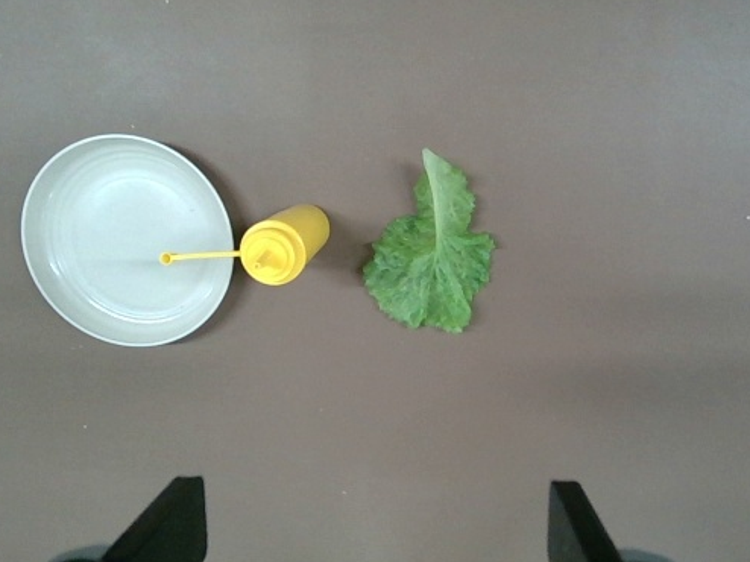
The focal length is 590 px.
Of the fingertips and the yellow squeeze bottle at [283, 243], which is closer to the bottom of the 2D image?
The fingertips.
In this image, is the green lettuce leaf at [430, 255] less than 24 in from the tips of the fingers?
yes
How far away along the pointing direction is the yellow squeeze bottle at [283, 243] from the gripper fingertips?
25.7 cm forward.
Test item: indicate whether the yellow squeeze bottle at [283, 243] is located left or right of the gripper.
left
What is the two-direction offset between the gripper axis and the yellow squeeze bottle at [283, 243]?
8.3 cm left and 5.6 cm up.
